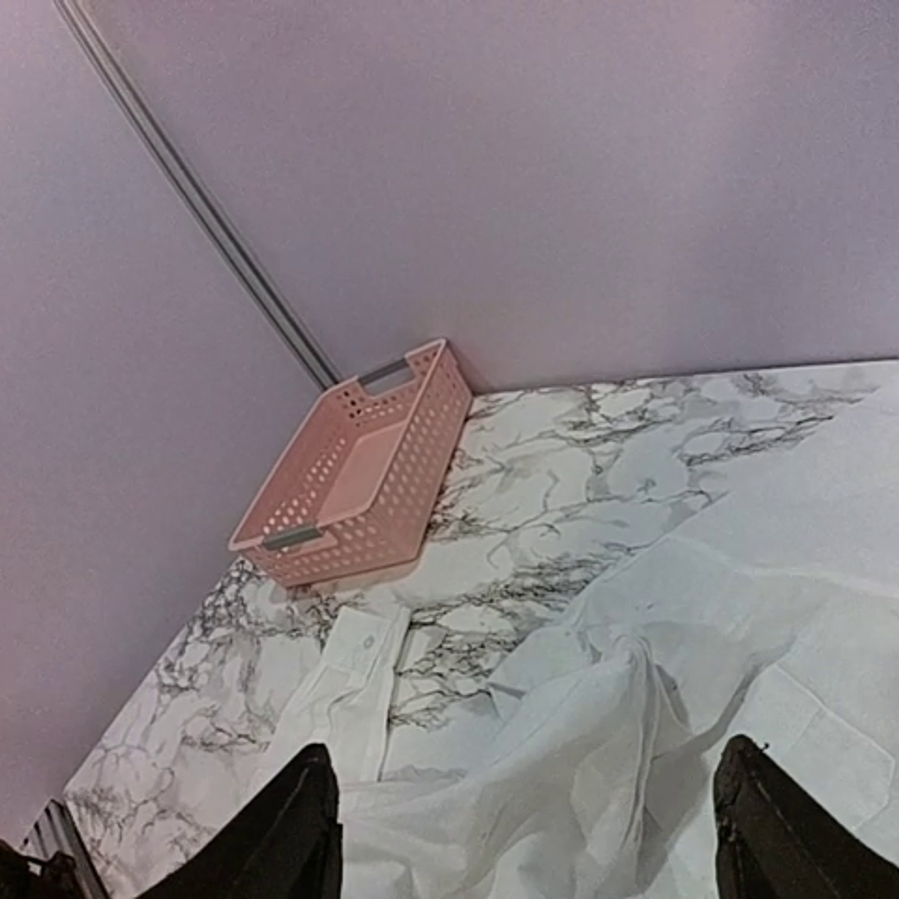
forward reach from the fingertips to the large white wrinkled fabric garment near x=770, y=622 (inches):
8
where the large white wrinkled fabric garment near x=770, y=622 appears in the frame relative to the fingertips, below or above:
above
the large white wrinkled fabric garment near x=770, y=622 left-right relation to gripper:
right
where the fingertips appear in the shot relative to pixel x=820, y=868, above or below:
above
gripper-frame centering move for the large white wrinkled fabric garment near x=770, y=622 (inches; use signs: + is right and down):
(6, 6)
